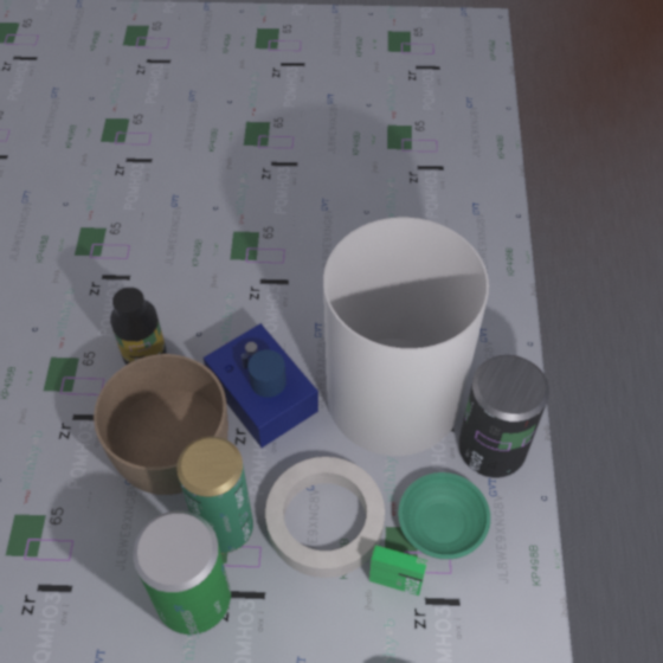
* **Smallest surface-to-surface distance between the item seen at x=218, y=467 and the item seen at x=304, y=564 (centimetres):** 1.2
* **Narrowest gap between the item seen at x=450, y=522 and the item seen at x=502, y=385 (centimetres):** 1.9
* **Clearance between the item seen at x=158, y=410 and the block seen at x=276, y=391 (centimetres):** 0.8
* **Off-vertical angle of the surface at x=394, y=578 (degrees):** 0
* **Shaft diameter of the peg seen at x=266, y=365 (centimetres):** 3.4
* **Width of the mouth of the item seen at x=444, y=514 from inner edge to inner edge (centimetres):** 7.5
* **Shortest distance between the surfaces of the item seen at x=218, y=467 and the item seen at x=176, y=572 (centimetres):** 1.1
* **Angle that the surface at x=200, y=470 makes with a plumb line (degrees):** 90
